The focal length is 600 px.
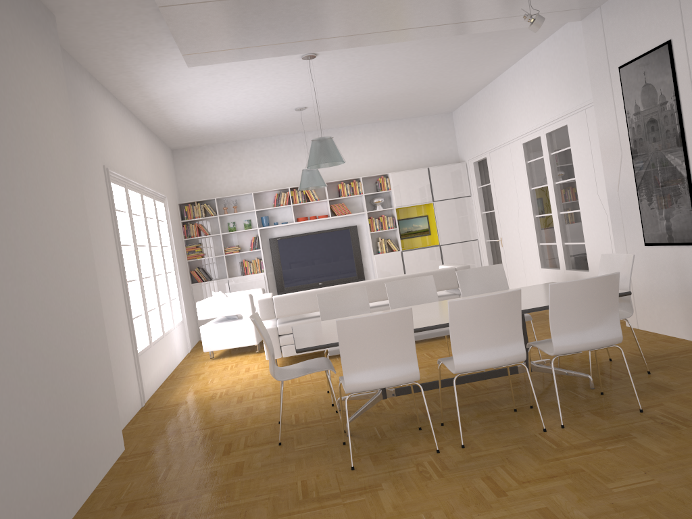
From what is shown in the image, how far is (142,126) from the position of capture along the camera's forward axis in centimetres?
855

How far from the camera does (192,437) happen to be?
15.9 feet

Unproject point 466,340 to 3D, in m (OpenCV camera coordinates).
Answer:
(0.76, 0.58, 3.75)

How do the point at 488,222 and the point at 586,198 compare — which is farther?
the point at 488,222

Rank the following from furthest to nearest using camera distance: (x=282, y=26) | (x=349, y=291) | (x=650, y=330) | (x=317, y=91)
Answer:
(x=317, y=91) > (x=650, y=330) > (x=349, y=291) > (x=282, y=26)

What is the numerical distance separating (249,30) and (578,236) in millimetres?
4830

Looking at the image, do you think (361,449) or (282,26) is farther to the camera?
(282,26)

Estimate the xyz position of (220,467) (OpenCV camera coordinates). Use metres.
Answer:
(-0.85, 1.49, 4.06)

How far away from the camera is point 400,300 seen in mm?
5677

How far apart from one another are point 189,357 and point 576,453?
264 inches

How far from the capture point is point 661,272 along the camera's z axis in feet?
18.8

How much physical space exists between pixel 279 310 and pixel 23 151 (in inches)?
151

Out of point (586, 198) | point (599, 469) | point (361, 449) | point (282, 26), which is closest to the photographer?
point (599, 469)

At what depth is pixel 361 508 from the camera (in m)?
3.12

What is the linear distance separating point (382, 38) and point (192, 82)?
95.6 inches

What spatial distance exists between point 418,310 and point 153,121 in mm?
5573

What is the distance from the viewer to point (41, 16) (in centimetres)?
443

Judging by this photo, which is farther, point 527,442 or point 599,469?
point 527,442

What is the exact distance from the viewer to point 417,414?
13.7ft

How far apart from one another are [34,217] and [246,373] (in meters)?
3.86

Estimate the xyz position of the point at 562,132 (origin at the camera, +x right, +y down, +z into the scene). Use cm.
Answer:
(275, -146, 761)

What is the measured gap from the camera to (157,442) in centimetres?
485

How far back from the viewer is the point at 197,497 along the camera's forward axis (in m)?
3.61
